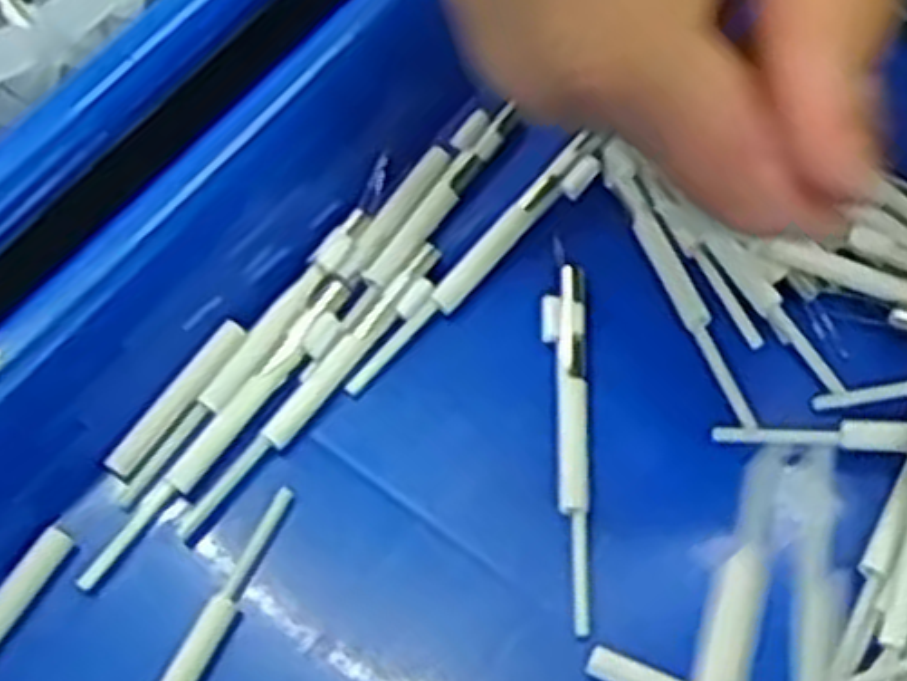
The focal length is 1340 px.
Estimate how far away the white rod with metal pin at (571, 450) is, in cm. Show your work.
Edges: (563, 261), (575, 635)
True span ≈ 6.7 cm
Span in pixels = √((575 - 563)² + (635 - 261)²) = 374 px
Depth = focal length · true span / span in pixels = 1340 · 6.7 / 374 = 24.0 cm
